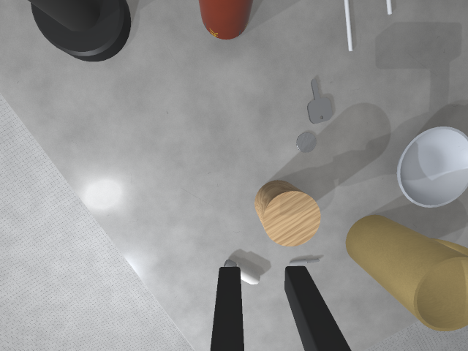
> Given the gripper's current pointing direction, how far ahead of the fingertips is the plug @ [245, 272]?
~0.124 m
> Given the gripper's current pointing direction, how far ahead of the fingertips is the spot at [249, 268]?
~0.133 m
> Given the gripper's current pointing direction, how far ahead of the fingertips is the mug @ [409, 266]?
~0.057 m
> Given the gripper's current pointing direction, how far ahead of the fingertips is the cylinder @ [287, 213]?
~0.084 m
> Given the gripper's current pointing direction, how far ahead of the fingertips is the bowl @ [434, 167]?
~0.152 m
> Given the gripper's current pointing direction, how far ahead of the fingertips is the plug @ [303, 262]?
~0.137 m
